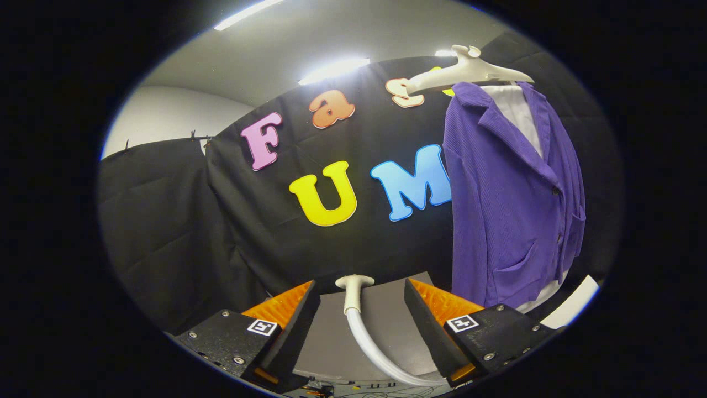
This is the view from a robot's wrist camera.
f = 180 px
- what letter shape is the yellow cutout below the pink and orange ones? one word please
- u
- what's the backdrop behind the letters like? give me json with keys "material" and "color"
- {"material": "fabric", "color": "black"}
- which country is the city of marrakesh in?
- morocco
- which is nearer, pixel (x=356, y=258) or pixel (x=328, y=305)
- pixel (x=328, y=305)
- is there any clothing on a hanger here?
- yes, there's a garment hanging on one.
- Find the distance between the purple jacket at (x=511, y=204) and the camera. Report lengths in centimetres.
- 23.2 centimeters
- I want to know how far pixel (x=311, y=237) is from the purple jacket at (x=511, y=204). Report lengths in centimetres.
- 80.4 centimeters
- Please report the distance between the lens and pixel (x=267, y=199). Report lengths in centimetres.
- 79.4 centimeters
